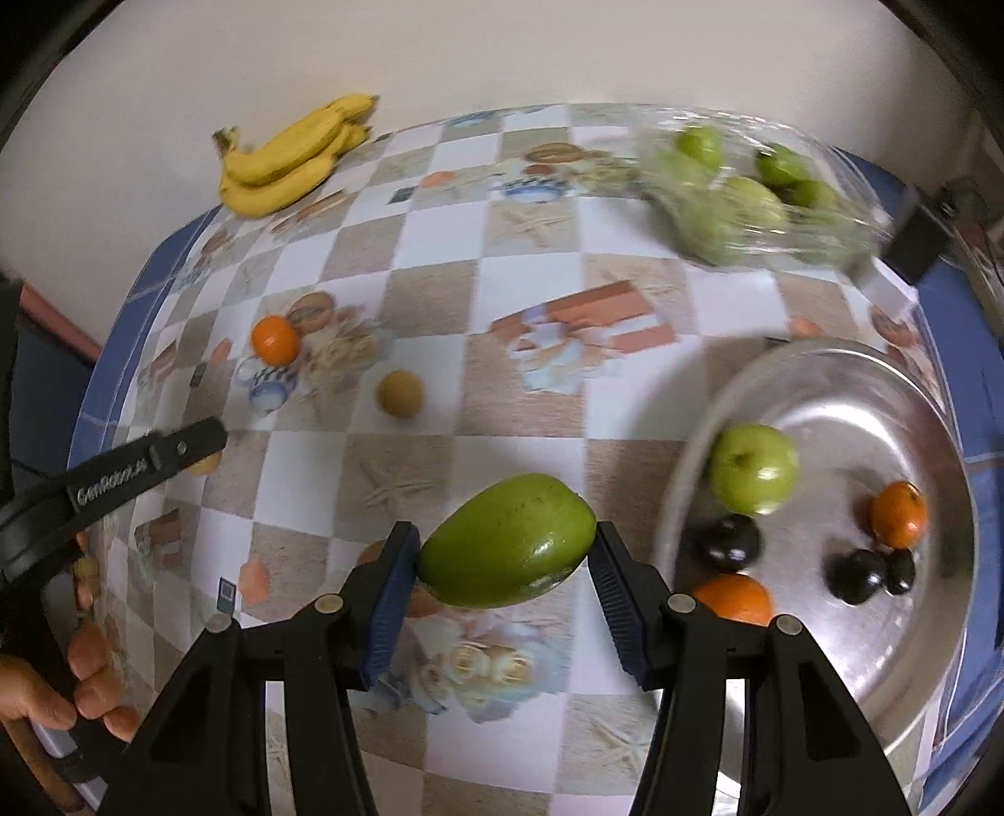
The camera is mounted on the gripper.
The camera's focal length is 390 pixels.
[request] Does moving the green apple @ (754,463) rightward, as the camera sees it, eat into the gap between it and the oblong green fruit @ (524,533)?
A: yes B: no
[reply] B
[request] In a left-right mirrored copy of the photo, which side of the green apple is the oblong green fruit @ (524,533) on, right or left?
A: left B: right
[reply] B
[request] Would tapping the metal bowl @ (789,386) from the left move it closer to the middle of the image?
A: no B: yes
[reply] A
